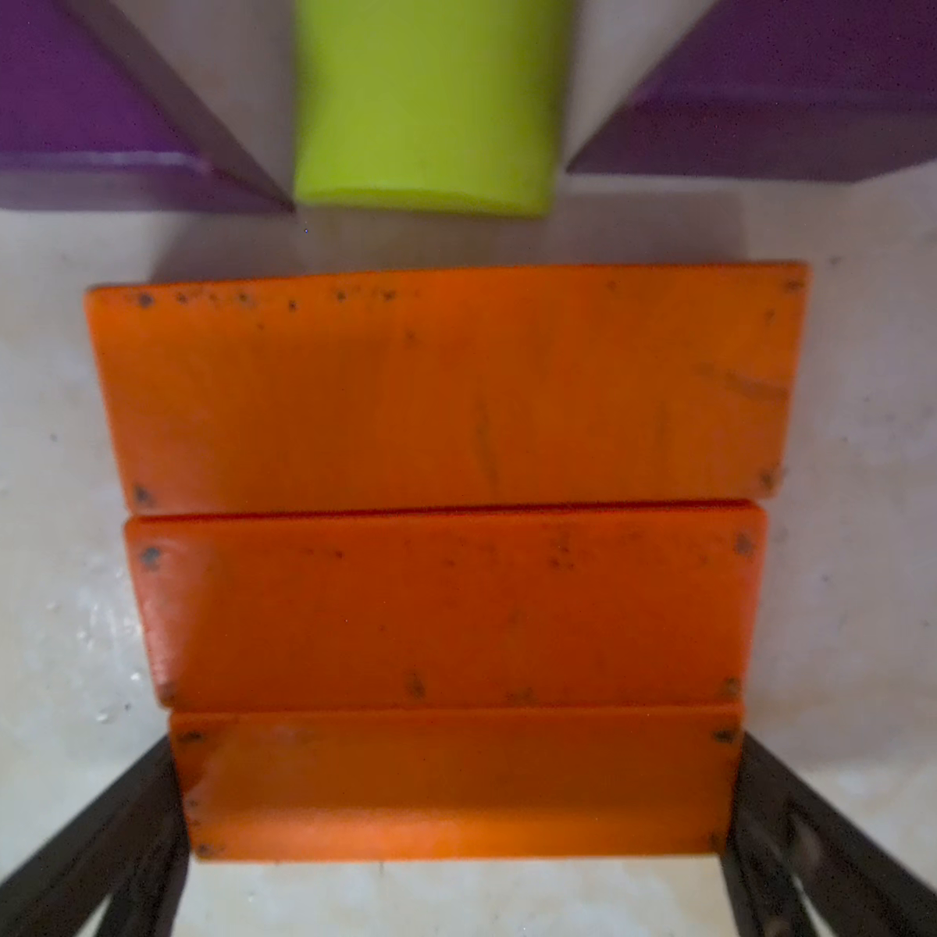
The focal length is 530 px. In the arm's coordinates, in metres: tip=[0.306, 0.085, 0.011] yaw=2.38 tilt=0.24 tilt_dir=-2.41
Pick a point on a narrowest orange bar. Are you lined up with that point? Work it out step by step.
Narrowest orange bar: at (451, 782)
Spot straight below the gripper: (443, 763)
Offset right in the image ≈ 0.001 m
Offset up in the image ≈ 0.006 m, ignoring height (the point only appears below the landing spot because of the viewpoint)
Image right, in the arm's axes = (cos(yaw), sin(yaw)) = (cos(2.38), sin(2.38)) = (-0.724, 0.690)
Image up, in the arm's axes = (-sin(yaw), cos(yaw)) = (-0.690, -0.724)
Move = offset right · image right + offset up · image up = 0.001 · (-0.724, 0.690) + 0.006 · (-0.690, -0.724) = (-0.005, -0.004) m
Goal = tip + move = (0.306, 0.085) + (-0.005, -0.004) = (0.301, 0.081) m
Distance to move = √((-0.005)² + (-0.004)²) = 0.006 m
Lined up (within 0.02 m)? 0.006 < 0.02, so yes
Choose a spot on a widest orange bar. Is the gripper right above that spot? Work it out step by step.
Widest orange bar: at (443, 390)
Spot straight below the gripper: (443, 763)
Offset right in the image ≈ -0.001 m
Offset up in the image ≈ 0.064 m
Image right, in the arm's axes = (cos(yaw), sin(yaw)) = (cos(2.38), sin(2.38)) = (-0.724, 0.690)
Image up, in the arm's axes = (-sin(yaw), cos(yaw)) = (-0.690, -0.724)
Move = offset right · image right + offset up · image up = -0.001 · (-0.724, 0.690) + 0.064 · (-0.690, -0.724) = (-0.043, -0.047) m
Goal = tip + move = (0.306, 0.085) + (-0.043, -0.047) = (0.263, 0.038) m
Distance to move = √((-0.043)² + (-0.047)²) = 0.064 m
Lined up (within 0.02 m)? 0.064 ≥ 0.02, so no
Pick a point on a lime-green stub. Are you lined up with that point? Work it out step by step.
Lime-green stub: at (423, 105)
Spot straight below the gripper: (443, 763)
Offset right in the image ≈ -0.004 m
Offset up in the image ≈ 0.094 m
Image right, in the arm's axes = (cos(yaw), sin(yaw)) = (cos(2.38), sin(2.38)) = (-0.724, 0.690)
Image up, in the arm's axes = (-sin(yaw), cos(yaw)) = (-0.690, -0.724)
Move = offset right · image right + offset up · image up = -0.004 · (-0.724, 0.690) + 0.094 · (-0.690, -0.724) = (-0.062, -0.071) m
Goal = tip + move = (0.306, 0.085) + (-0.062, -0.071) = (0.244, 0.014) m
Distance to move = √((-0.062)² + (-0.071)²) = 0.094 m
Lined up (within 0.02 m)? 0.094 ≥ 0.02, so no
